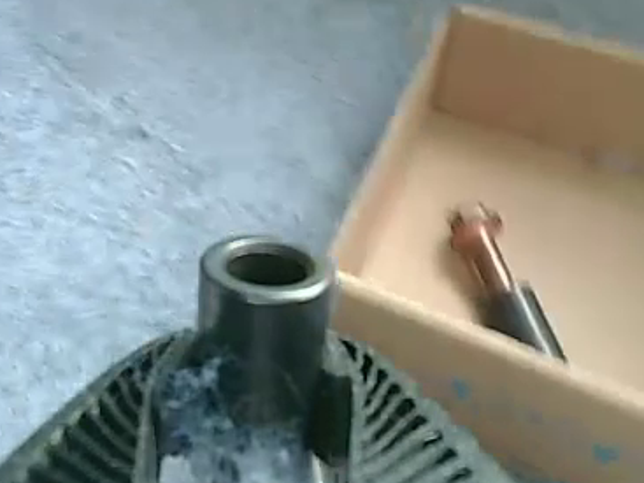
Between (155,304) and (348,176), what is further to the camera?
(348,176)

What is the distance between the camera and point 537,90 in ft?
1.08

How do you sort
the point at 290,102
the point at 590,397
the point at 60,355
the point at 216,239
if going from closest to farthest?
the point at 590,397, the point at 60,355, the point at 216,239, the point at 290,102

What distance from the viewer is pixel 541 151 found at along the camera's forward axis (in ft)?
1.12

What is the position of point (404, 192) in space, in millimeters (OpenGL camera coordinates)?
(33, 20, -320)

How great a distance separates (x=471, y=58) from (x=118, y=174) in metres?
0.15

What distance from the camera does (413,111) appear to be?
0.29m

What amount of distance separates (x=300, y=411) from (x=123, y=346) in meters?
0.17

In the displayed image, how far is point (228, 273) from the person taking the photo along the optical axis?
4.31 inches

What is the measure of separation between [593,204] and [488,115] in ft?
0.19

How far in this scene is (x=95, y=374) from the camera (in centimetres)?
25.7

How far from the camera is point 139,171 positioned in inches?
12.36

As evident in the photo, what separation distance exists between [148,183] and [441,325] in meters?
0.14

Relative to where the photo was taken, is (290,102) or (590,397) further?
(290,102)

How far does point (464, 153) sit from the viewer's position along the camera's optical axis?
1.102ft

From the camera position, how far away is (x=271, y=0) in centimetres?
39.5

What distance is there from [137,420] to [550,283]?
0.731ft

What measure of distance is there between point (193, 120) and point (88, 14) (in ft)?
0.30

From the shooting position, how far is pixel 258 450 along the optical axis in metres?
0.11

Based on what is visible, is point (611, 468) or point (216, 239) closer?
point (611, 468)

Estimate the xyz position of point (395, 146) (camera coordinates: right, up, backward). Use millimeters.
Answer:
(26, 34, -281)

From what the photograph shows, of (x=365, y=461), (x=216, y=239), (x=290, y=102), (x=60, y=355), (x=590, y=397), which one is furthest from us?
(x=290, y=102)

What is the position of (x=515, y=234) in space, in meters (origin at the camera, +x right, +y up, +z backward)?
(0.075, 0.003, -0.310)
